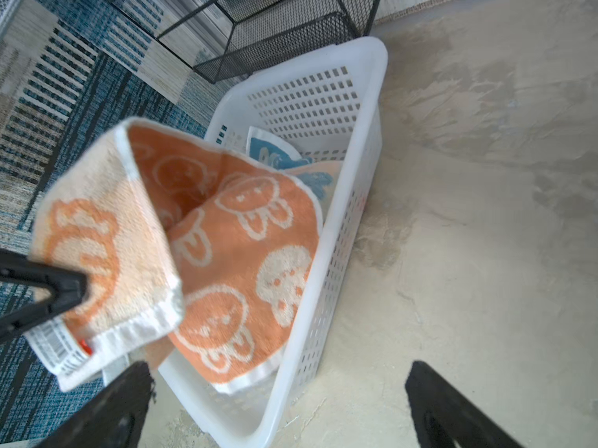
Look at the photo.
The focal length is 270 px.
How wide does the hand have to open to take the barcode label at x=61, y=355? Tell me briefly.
Probably around 2.0 cm.

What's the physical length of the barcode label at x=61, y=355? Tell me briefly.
About 2.8 cm, I think.

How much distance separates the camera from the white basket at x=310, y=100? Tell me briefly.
32.6 cm.

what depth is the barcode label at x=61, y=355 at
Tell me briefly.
Roughly 13.5 cm.

